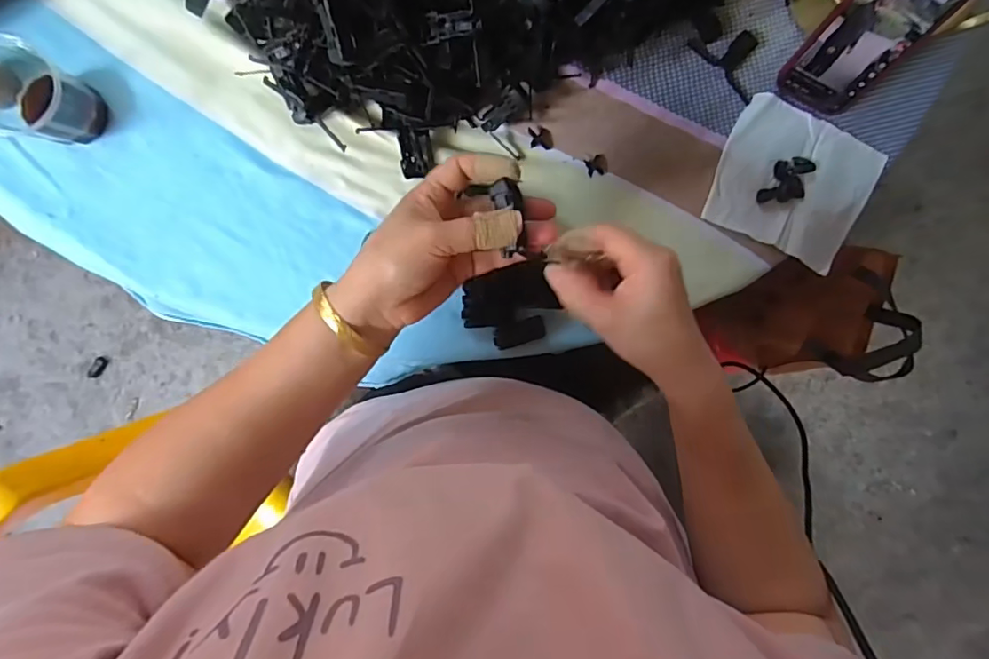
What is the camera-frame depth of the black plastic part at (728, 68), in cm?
52.7
